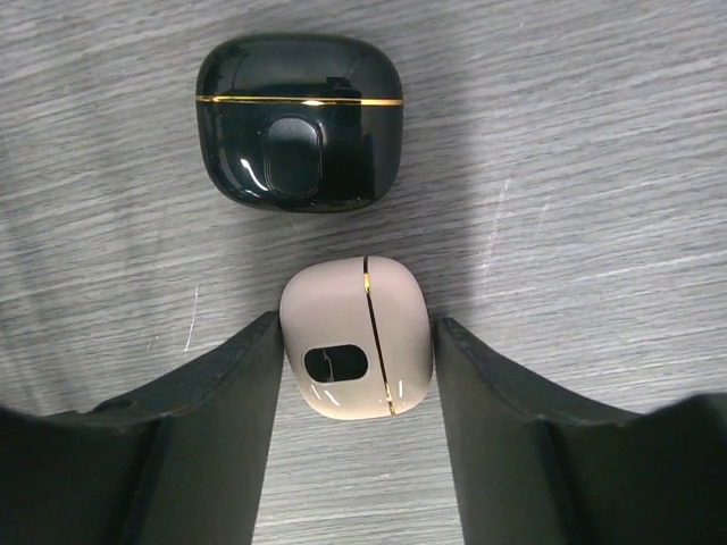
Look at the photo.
Straight-line distance, the cream charging case near 354,318 to the black oval charging case near 301,110: 59 millimetres.
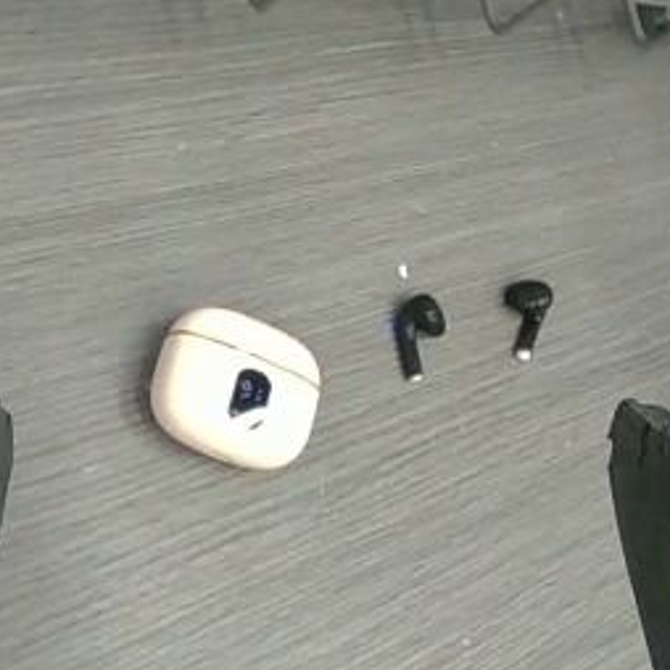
Straight-line distance, the charging case near 233,391 to the black earbud near 420,315: 91 millimetres.
